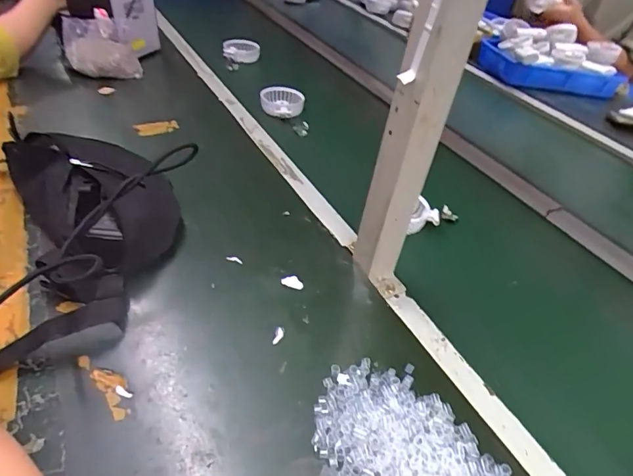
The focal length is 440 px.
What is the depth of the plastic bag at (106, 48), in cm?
89.9
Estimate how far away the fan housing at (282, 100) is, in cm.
91.9
